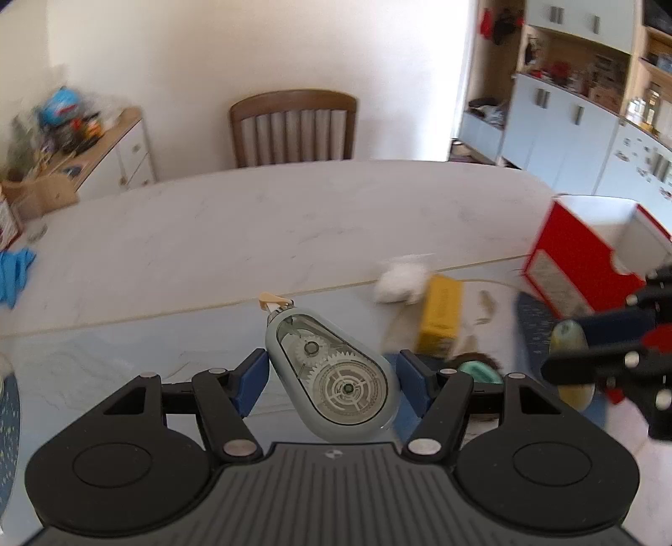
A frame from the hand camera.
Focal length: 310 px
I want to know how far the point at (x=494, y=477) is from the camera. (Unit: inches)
1.8 inches
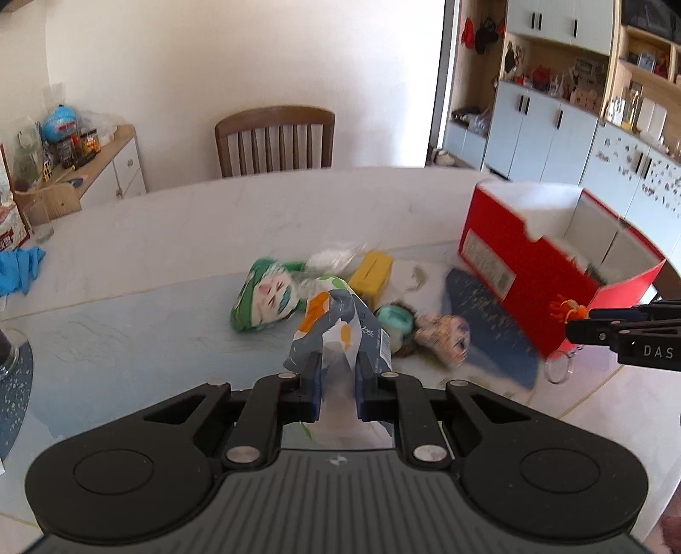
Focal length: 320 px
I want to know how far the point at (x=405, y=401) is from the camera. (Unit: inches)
3.3 inches
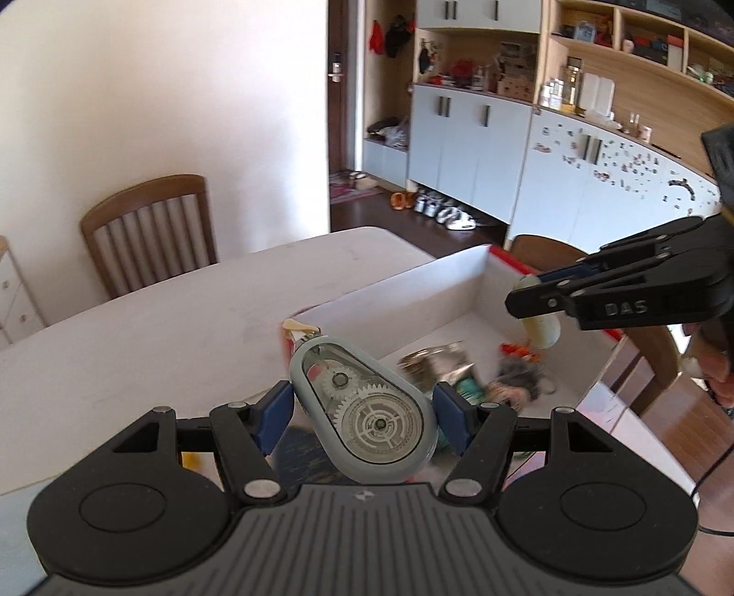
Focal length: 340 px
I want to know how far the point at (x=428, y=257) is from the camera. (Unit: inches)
23.4 inches
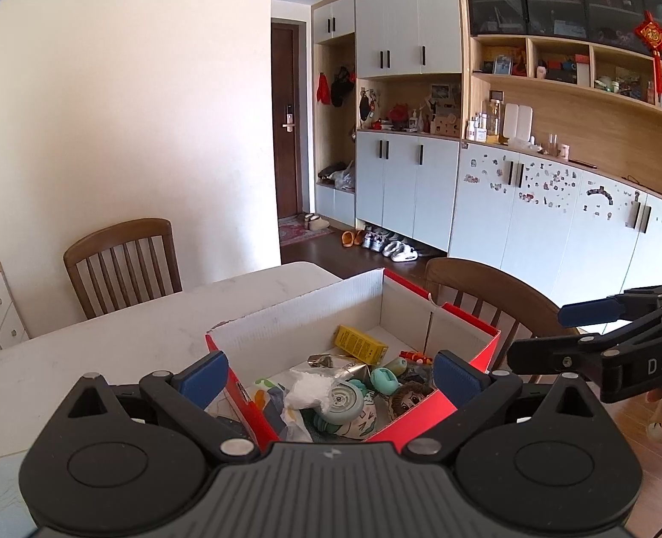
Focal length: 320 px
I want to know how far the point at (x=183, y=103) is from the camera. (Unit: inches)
40.6 inches
